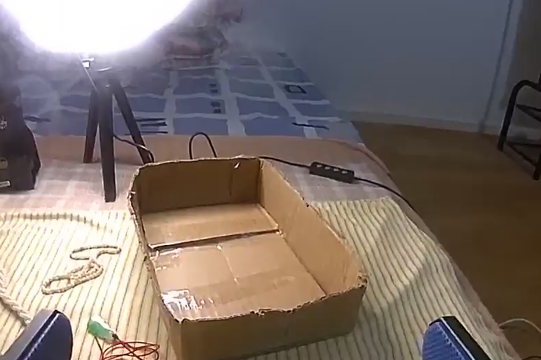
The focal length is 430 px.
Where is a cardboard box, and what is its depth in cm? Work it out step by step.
Location: (249, 271)
Edges: (152, 272), (330, 228)
Span in the image = √((330 - 152)² + (272 - 228)²) = 183 px
Real span ≈ 18.7 cm
Distance = focal length × real span / span in the image = 430 × 18.7 / 183 = 43.9 cm
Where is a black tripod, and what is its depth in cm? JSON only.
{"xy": [108, 91], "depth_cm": 54.8}
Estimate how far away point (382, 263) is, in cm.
45.7
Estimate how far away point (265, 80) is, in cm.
126.0
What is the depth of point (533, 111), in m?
1.626
